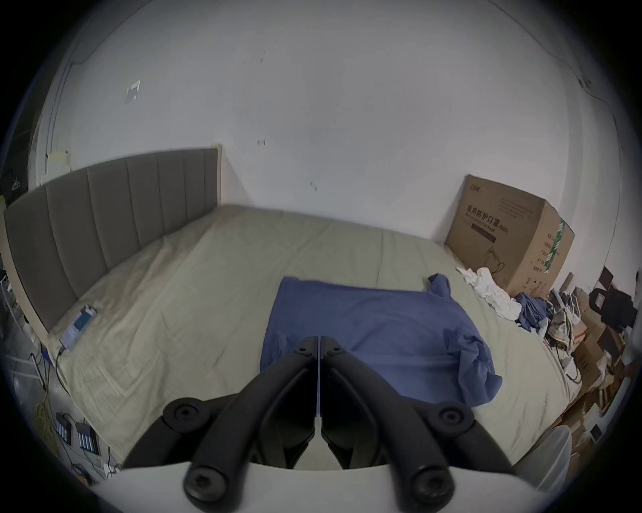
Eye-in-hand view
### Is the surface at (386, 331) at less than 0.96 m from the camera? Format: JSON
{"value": true}

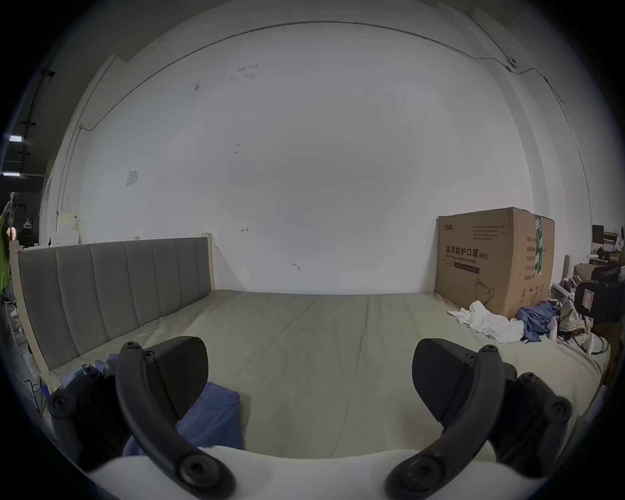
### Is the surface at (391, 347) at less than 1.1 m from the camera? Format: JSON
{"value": true}

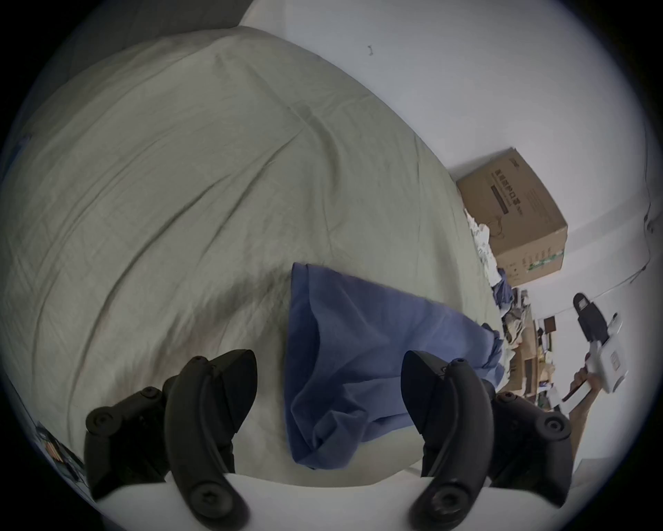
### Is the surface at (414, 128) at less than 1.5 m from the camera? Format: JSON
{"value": true}

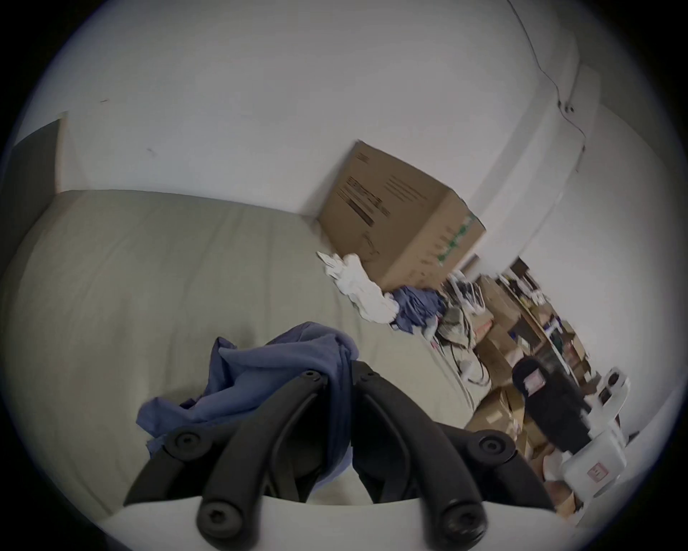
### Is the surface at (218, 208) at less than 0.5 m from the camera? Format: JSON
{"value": false}

